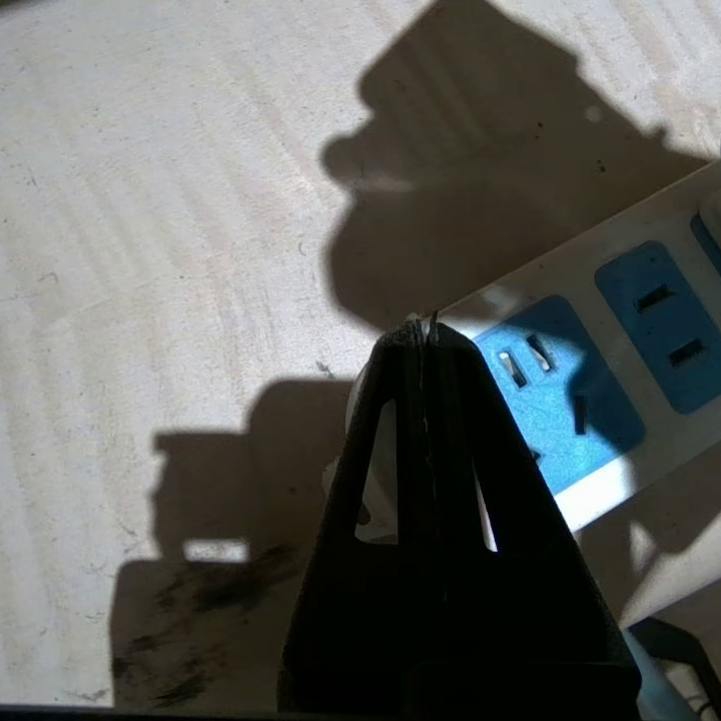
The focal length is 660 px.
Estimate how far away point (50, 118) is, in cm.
16.2
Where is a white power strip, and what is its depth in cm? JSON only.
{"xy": [559, 273], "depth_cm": 13.8}
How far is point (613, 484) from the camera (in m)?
0.139
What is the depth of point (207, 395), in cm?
15.8
